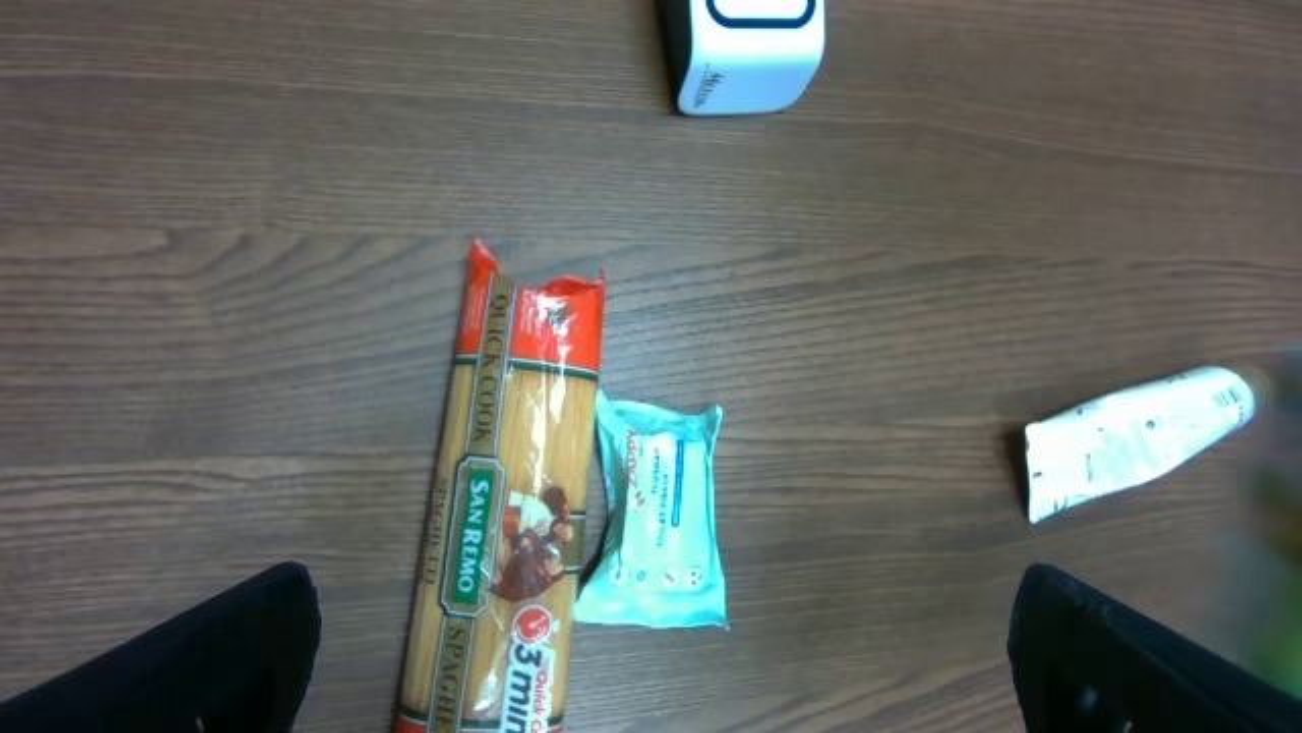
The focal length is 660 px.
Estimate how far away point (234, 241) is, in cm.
36.1
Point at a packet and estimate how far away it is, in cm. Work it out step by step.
Position in the image: (654, 587)
Edge pixels: (651, 625), (669, 410)
Size in the image = √((669 − 651)² + (625 − 410)²) = 216 px
Physical size ≈ 12.2 cm
Depth = focal length × physical size ÷ size in the image = 660 × 12.2 ÷ 216 = 37.3 cm
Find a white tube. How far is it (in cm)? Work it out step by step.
Position in the image: (1105, 446)
Edge pixels: (1117, 391), (1149, 479)
Size in the image = √((1149 − 1117)² + (479 − 391)²) = 94 px
Physical size ≈ 6.6 cm
Depth = focal length × physical size ÷ size in the image = 660 × 6.6 ÷ 94 = 46.3 cm
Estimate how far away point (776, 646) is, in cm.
40.4
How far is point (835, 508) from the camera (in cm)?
42.9
